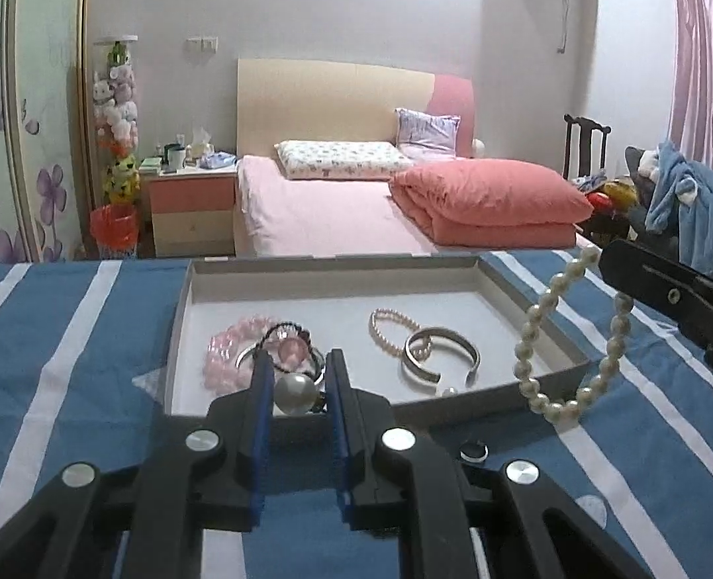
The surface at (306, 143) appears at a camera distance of 2063 mm.
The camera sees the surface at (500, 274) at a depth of 431 mm.
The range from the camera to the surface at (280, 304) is 390 mm.
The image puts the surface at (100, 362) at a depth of 279 mm.
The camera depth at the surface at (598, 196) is 2057 mm.
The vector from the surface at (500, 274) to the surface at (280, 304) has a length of 238 mm.
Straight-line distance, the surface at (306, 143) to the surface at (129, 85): 998 mm.
